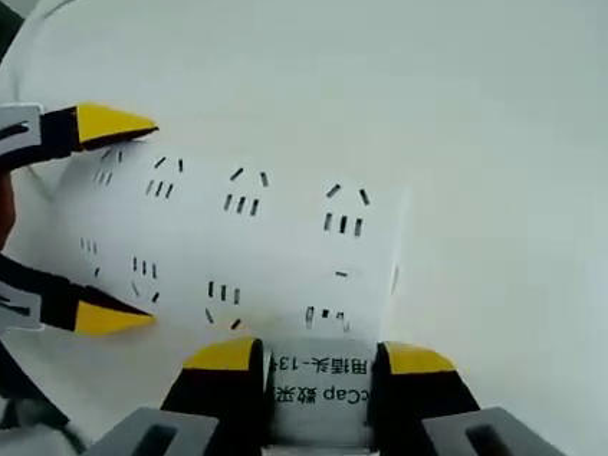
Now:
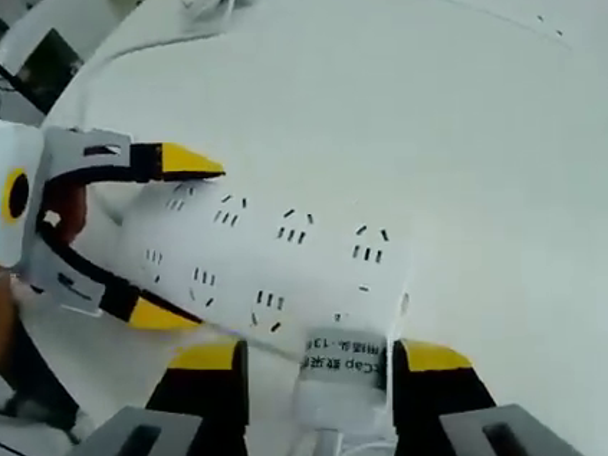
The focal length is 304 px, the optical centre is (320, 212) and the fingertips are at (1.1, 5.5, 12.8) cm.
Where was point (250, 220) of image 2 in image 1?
[190, 189]
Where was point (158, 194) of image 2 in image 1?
[85, 166]
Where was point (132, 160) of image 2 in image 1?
[43, 135]
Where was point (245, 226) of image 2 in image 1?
[183, 197]
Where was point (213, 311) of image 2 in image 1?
[161, 307]
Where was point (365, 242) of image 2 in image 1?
[340, 208]
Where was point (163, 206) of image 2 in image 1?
[91, 180]
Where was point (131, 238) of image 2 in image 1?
[64, 224]
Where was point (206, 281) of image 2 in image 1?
[147, 272]
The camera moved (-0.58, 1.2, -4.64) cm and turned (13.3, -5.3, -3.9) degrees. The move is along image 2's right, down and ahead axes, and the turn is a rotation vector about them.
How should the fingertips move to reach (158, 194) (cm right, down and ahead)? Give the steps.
Match in image 1: (85, 166)
Lens distortion: too large to triangulate
Estimated depth ≈ 20.9 cm
Right of the camera ≈ -12.3 cm
Down from the camera ≈ -1.4 cm
From the fingertips = (right, down, depth) − fingertips = (-12.3, -1.4, 20.9) − (1.1, 5.5, 12.8) = (-13.4, -6.9, 8.1) cm
Between the fingers? no
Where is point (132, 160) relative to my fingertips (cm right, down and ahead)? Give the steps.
Match in image 1: (43, 135)
Lens distortion: too large to triangulate
Estimated depth ≈ 17.2 cm
Right of the camera ≈ -12.4 cm
Down from the camera ≈ -3.5 cm
From the fingertips = (right, down, depth) − fingertips = (-12.4, -3.5, 17.2) − (1.1, 5.5, 12.8) = (-13.5, -9.0, 4.4) cm
Between the fingers? no
